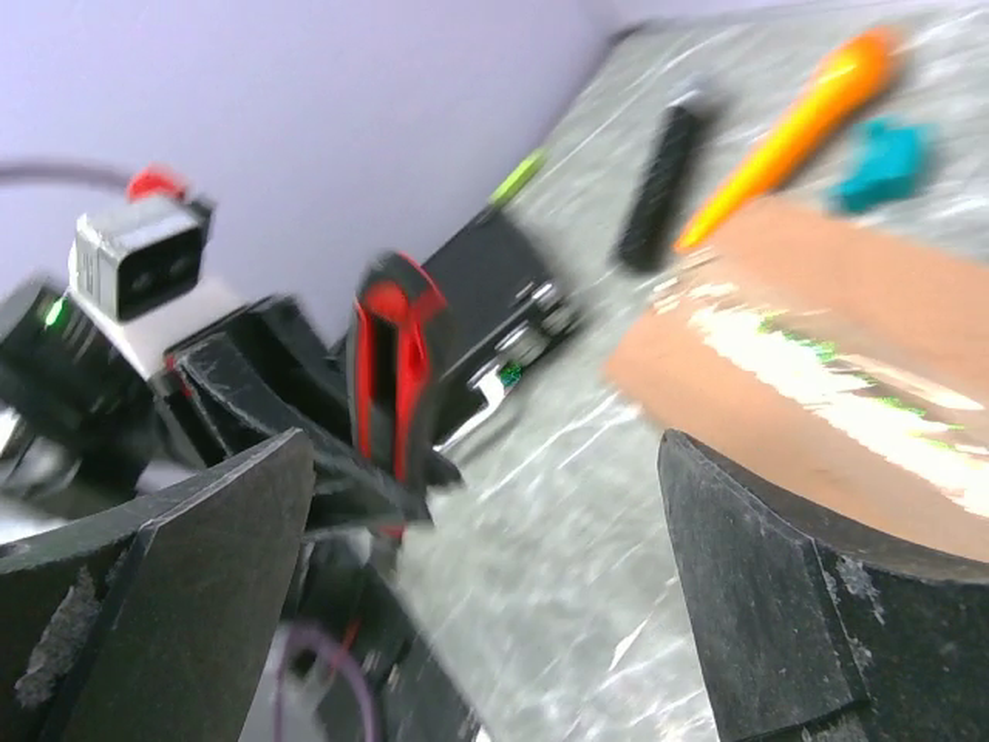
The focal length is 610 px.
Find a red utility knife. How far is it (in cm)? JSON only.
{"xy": [404, 325], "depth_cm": 22.0}
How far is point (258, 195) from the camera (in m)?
0.69
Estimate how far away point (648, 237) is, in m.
0.56
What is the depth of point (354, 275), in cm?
78.6
